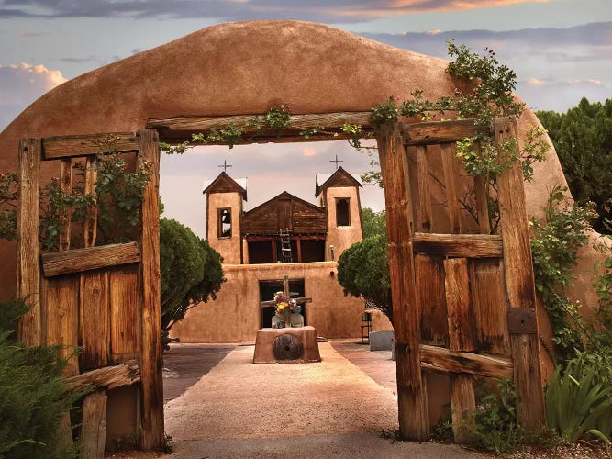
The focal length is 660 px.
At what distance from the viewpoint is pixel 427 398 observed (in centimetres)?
631

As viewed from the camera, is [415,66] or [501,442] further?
[415,66]

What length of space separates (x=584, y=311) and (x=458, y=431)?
1.91 m

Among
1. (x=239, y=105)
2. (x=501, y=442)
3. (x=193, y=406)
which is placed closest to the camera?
(x=501, y=442)

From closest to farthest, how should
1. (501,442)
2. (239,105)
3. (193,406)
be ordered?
(501,442), (239,105), (193,406)

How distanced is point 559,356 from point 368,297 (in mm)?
15771

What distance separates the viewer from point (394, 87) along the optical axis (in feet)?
22.8

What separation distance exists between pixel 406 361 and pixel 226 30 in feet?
12.7

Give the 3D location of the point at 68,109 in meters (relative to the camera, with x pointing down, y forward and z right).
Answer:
(-1.23, 6.75, -2.43)

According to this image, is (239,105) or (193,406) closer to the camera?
(239,105)

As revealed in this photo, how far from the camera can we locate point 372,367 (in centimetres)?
1508

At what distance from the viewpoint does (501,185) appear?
246 inches

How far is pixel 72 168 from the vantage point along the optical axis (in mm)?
6286

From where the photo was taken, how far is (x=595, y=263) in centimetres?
686

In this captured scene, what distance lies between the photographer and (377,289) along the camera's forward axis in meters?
21.1

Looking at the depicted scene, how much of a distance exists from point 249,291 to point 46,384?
77.1 feet

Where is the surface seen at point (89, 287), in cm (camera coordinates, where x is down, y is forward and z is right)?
(53, 600, -197)

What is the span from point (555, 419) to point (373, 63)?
391 centimetres

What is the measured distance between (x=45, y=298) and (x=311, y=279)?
2272cm

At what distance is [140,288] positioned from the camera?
20.3ft

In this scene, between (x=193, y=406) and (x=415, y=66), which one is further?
(x=193, y=406)

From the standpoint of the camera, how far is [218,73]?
6866 mm

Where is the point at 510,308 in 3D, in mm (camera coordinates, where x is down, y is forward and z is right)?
(723, 6051, 1864)
